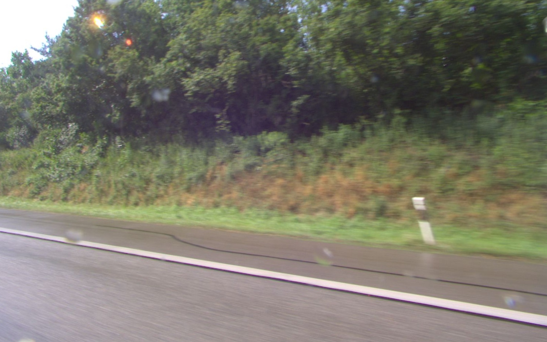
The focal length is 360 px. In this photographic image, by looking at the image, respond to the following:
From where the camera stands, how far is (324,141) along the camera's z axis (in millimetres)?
14684

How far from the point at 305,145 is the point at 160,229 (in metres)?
8.35

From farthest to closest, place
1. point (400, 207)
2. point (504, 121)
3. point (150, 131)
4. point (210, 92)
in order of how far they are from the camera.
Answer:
point (150, 131) > point (210, 92) > point (504, 121) > point (400, 207)

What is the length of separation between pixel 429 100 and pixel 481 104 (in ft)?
11.0

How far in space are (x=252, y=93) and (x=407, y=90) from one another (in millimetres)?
7261

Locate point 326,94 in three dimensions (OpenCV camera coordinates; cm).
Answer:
(232, -325, 1609)

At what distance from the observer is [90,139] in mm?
22457

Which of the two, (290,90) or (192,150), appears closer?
(192,150)

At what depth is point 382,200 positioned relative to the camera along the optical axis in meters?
10.8

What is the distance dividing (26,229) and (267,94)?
13.7m

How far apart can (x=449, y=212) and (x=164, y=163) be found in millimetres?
12474

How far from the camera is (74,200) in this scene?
57.0 ft

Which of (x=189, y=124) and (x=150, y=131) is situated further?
(x=150, y=131)

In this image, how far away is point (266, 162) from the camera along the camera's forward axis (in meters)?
14.2

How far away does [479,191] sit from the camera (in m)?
10.1

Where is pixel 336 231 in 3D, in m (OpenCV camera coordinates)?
(1.58, 1.47, 9.24)

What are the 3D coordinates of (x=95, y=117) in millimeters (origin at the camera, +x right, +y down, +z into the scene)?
(-12689, -3658, 24712)

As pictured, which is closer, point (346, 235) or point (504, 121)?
point (346, 235)

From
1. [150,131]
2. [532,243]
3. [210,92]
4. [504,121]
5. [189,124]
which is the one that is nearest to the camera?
[532,243]

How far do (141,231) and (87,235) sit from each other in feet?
3.99

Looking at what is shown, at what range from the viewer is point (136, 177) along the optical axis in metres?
16.5

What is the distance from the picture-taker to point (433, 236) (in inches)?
341

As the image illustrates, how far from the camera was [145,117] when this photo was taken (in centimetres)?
2304
